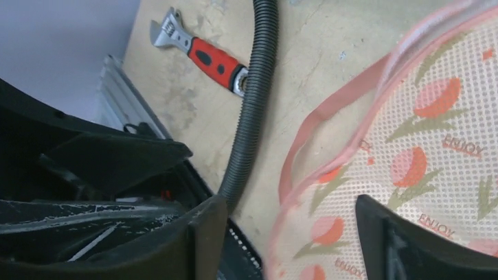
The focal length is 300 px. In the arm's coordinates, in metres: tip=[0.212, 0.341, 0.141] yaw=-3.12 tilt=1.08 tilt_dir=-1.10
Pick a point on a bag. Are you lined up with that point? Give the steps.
Bag: pixel (461, 151)
Going straight down, the gripper lands at: (387, 190)
Error right in the picture: about 0.062 m
Error up in the picture: about 0.028 m
Picture right, in the arm's axes = (cos(yaw), sin(yaw)) = (cos(-3.12), sin(-3.12)) = (-1.000, -0.022)
Picture up, in the arm's axes = (-sin(yaw), cos(yaw)) = (0.022, -1.000)
Move = error right * picture right + error up * picture up = 0.062 * (-1.000, -0.022) + 0.028 * (0.022, -1.000) = (-0.061, -0.029) m
New position = tip + move = (0.212, 0.341) + (-0.061, -0.029) = (0.151, 0.312) m
Length of the move = sqrt((-0.061)^2 + (-0.029)^2) = 0.068 m
Lined up (within 0.02 m)? 0.068 >= 0.02, so no
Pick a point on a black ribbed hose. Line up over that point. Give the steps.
Black ribbed hose: pixel (263, 57)
Going straight down, the gripper lands at: (387, 190)
Error right in the picture: about -0.118 m
Error up in the picture: about 0.133 m
Picture right, in the arm's axes = (cos(yaw), sin(yaw)) = (cos(-3.12), sin(-3.12)) = (-1.000, -0.022)
Picture up, in the arm's axes = (-sin(yaw), cos(yaw)) = (0.022, -1.000)
Move = error right * picture right + error up * picture up = -0.118 * (-1.000, -0.022) + 0.133 * (0.022, -1.000) = (0.121, -0.130) m
New position = tip + move = (0.212, 0.341) + (0.121, -0.130) = (0.333, 0.211) m
Length of the move = sqrt(0.121^2 + (-0.130)^2) = 0.178 m
Already lined up (within 0.02 m)? 0.178 >= 0.02, so no
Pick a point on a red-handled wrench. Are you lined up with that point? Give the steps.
Red-handled wrench: pixel (222, 68)
Going straight down, the gripper lands at: (387, 190)
Error right in the picture: about -0.188 m
Error up in the picture: about 0.139 m
Picture right, in the arm's axes = (cos(yaw), sin(yaw)) = (cos(-3.12), sin(-3.12)) = (-1.000, -0.022)
Picture up, in the arm's axes = (-sin(yaw), cos(yaw)) = (0.022, -1.000)
Move = error right * picture right + error up * picture up = -0.188 * (-1.000, -0.022) + 0.139 * (0.022, -1.000) = (0.191, -0.135) m
New position = tip + move = (0.212, 0.341) + (0.191, -0.135) = (0.403, 0.206) m
Length of the move = sqrt(0.191^2 + (-0.135)^2) = 0.234 m
Lined up (within 0.02 m)? 0.234 >= 0.02, so no
